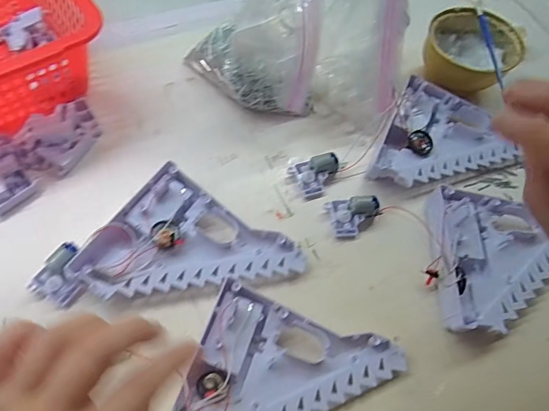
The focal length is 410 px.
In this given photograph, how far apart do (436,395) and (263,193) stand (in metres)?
0.236

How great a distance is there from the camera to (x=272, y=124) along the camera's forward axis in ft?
1.532

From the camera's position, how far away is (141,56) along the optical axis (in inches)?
19.42

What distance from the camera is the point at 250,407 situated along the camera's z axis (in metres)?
0.298

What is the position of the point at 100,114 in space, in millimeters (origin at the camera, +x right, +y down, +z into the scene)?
(-188, -97, 440)

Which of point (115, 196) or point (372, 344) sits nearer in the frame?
point (372, 344)

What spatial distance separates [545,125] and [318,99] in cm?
28.2

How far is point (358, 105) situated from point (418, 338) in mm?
248

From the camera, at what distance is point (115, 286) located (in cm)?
33.0

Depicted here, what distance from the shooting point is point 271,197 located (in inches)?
16.50

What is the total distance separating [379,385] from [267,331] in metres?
0.099

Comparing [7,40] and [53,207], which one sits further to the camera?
[7,40]

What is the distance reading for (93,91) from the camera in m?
0.453

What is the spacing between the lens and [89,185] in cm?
40.1

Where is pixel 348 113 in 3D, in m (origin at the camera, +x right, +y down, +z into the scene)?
(0.078, -0.098, 0.475)

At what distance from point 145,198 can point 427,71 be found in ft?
1.139

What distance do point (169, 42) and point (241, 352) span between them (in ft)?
1.251

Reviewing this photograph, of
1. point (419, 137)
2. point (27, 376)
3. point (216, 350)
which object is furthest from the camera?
point (419, 137)

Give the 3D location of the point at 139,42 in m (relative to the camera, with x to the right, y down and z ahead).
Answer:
(-0.164, -0.195, 0.505)

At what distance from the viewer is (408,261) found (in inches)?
15.40

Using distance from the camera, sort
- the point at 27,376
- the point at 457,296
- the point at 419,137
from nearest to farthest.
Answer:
the point at 27,376 < the point at 457,296 < the point at 419,137

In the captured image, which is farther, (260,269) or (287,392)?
(260,269)

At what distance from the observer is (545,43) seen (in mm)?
600
